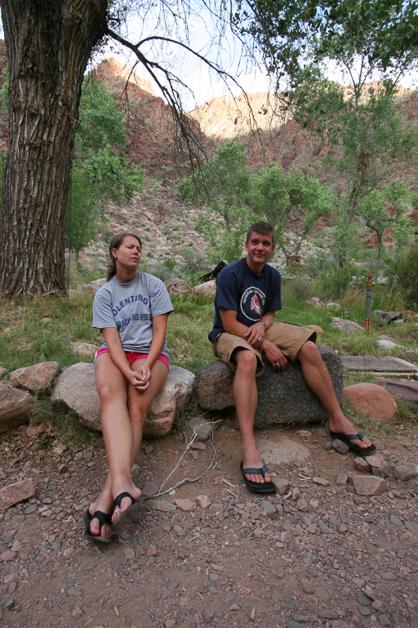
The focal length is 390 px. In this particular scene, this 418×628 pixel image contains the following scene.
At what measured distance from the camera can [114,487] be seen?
1782 mm

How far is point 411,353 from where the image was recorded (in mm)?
5023

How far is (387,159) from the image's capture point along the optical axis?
66.7 feet

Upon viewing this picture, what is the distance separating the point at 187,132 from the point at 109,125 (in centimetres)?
1266

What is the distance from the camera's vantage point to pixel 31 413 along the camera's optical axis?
8.20 ft

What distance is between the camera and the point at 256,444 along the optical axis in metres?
2.55

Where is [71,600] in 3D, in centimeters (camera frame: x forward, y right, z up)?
(144, -51, -105)

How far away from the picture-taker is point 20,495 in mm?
1982

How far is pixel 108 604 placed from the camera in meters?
1.42

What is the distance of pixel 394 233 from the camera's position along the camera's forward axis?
18.8m

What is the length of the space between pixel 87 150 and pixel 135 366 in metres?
5.69

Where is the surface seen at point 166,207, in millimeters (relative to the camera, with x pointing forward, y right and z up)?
(28641, -3075, 7793)

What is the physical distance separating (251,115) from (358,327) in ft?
12.0

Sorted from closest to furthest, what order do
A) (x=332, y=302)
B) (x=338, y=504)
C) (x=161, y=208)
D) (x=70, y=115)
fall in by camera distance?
1. (x=338, y=504)
2. (x=70, y=115)
3. (x=332, y=302)
4. (x=161, y=208)

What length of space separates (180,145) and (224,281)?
4411 mm

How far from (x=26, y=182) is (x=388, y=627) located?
4.43 m

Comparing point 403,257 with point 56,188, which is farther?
point 403,257

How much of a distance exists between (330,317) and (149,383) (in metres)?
5.10

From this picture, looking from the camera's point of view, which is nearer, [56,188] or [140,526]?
[140,526]

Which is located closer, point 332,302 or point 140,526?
point 140,526

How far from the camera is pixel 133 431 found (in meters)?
2.09

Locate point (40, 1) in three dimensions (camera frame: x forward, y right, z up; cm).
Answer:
(383, -165, 305)

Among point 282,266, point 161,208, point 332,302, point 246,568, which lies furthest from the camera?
point 161,208
